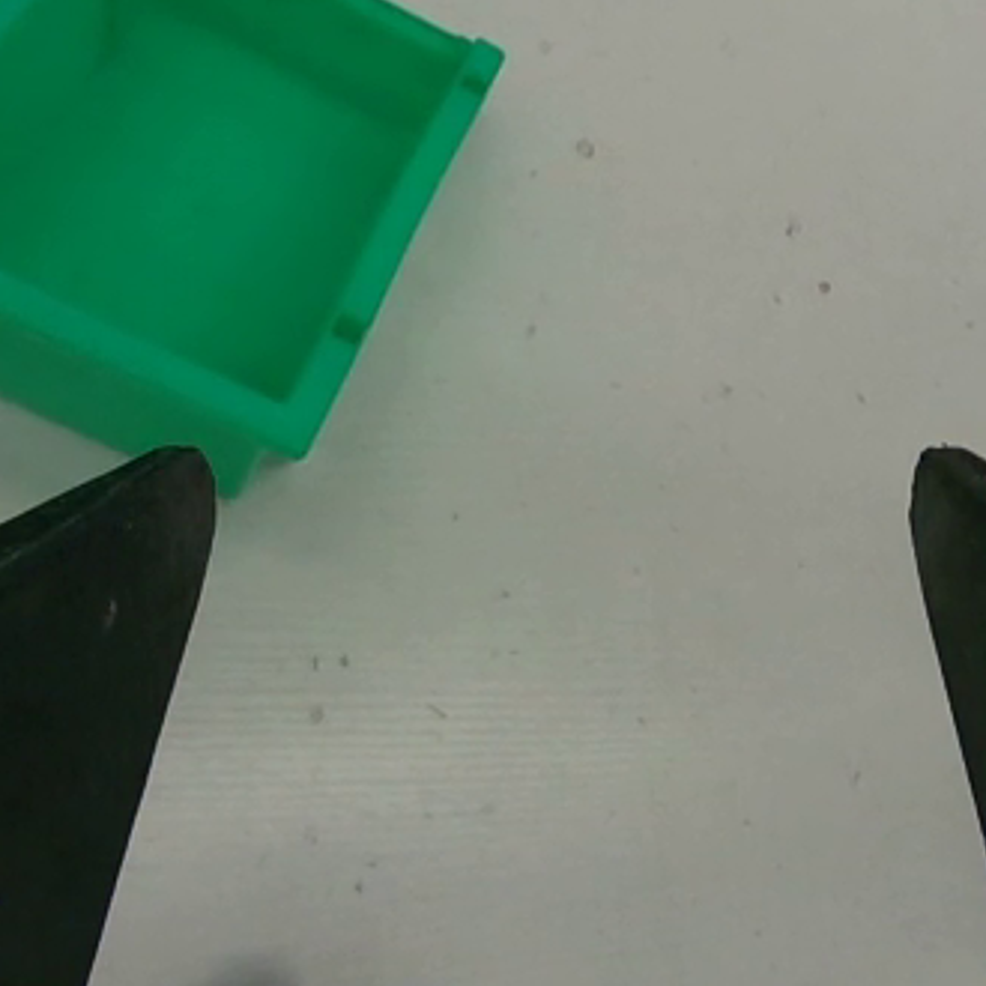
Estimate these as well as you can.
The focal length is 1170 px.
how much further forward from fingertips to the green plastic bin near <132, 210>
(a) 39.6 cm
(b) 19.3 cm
b
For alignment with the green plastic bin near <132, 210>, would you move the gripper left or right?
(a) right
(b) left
b
